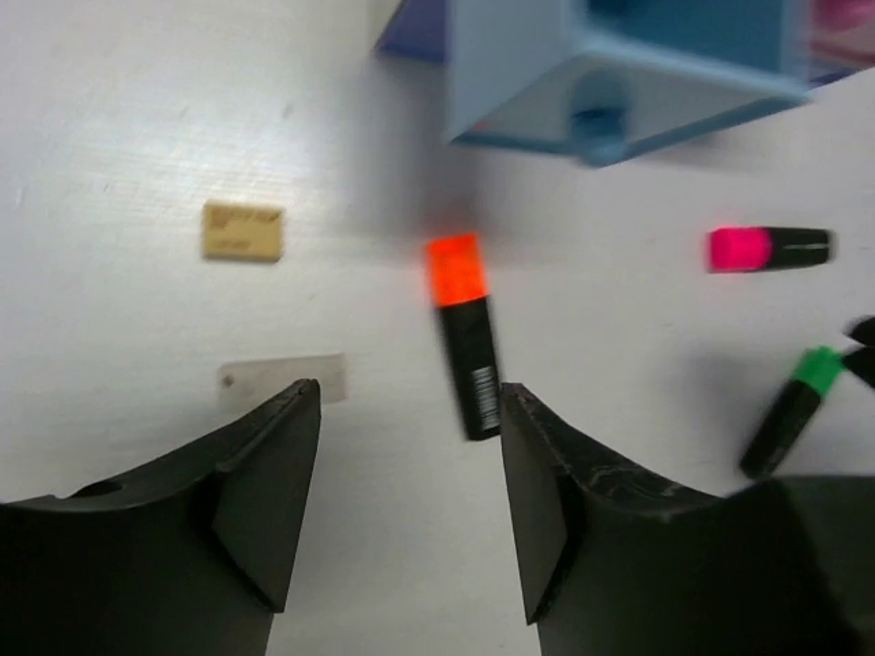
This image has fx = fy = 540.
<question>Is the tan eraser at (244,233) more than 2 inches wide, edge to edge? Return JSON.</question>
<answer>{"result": false}</answer>
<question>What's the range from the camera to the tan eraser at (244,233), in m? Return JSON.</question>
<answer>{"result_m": 0.228}</answer>
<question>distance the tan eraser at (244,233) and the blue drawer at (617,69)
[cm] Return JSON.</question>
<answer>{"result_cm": 16.2}</answer>
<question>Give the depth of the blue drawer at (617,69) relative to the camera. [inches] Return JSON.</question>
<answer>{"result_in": 4.9}</answer>
